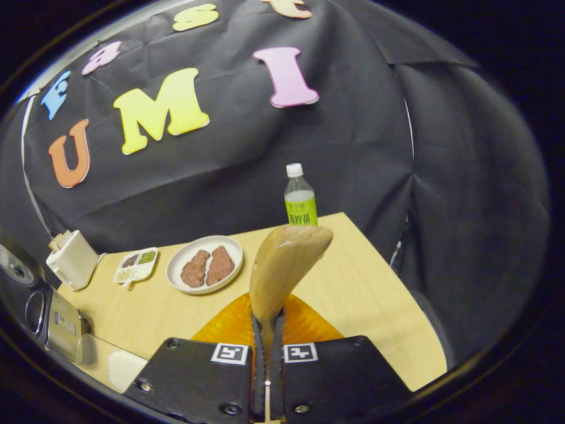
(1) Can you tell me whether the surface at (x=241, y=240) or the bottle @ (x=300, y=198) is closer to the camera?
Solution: bottle @ (x=300, y=198)
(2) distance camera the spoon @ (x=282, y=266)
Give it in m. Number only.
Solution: 0.086
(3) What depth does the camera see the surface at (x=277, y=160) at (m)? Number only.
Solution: 0.594
